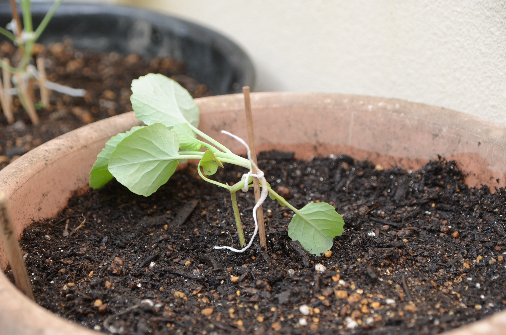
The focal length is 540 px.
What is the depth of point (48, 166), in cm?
43.7
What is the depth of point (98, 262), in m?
0.414
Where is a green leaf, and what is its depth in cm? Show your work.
Position in the image: (145, 159)
Endpoints: (121, 182), (175, 131)
Size in pixels = sqrt((175 - 121)^2 + (182 - 131)^2) = 74 px
True size: about 5.6 cm
Depth = focal length * true size / size in pixels = 540 * 5.6 / 74 = 40.9 cm
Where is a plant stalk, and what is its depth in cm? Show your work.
Position in the image: (238, 219)
Endpoints: (232, 192), (243, 247)
Size in pixels = sqrt((243 - 232)^2 + (247 - 192)^2) = 56 px
True size: about 4.2 cm
Depth = focal length * true size / size in pixels = 540 * 4.2 / 56 = 40.5 cm
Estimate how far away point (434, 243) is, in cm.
42.4
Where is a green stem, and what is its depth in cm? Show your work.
Position in the image: (218, 155)
Endpoints: (177, 153), (250, 162)
Size in pixels = sqrt((250 - 177)^2 + (162 - 153)^2) = 74 px
True size: about 5.5 cm
Depth = focal length * true size / size in pixels = 540 * 5.5 / 74 = 40.1 cm
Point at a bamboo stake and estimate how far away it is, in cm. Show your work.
Position in the image: (253, 168)
Endpoints: (245, 86), (265, 248)
Size in pixels = sqrt((265 - 245)^2 + (248 - 86)^2) = 163 px
True size: about 11.8 cm
Depth = focal length * true size / size in pixels = 540 * 11.8 / 163 = 39.1 cm
